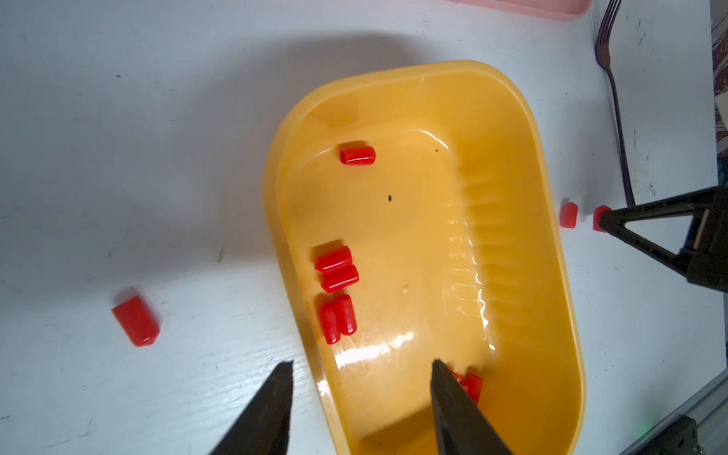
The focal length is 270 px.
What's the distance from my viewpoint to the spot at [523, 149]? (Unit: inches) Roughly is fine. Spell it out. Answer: Seven inches.
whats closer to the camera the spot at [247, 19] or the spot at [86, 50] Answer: The spot at [86, 50].
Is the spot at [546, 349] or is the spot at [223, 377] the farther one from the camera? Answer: The spot at [546, 349].
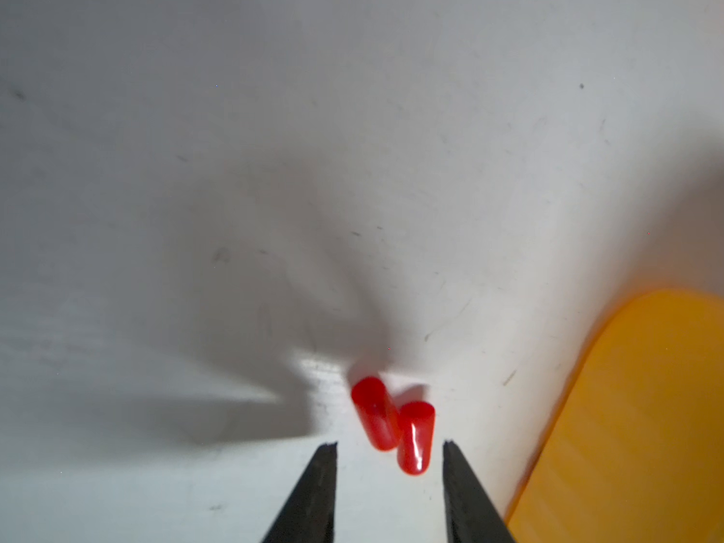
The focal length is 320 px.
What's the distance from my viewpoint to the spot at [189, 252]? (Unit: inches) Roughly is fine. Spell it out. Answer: Three inches.
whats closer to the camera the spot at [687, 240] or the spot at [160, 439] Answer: The spot at [160, 439].
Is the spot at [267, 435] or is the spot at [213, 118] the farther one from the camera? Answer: The spot at [267, 435].
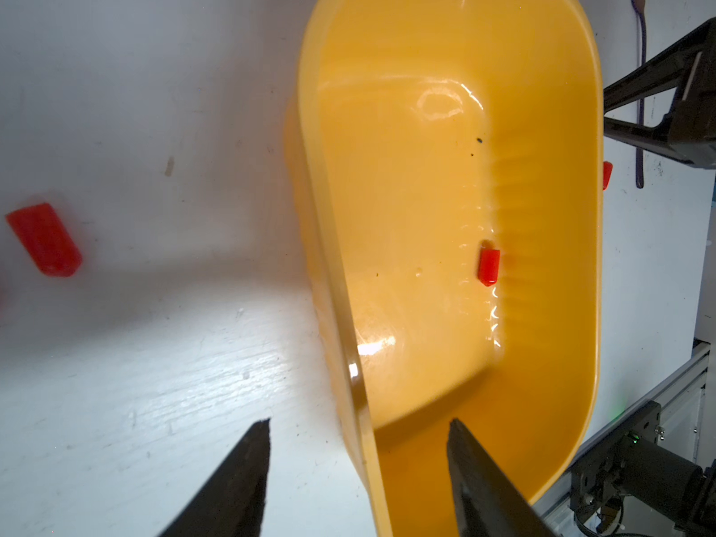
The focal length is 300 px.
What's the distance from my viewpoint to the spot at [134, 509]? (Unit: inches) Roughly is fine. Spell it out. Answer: Five inches.
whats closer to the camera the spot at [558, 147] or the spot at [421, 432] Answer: The spot at [558, 147].
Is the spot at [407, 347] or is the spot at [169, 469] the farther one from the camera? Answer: The spot at [407, 347].
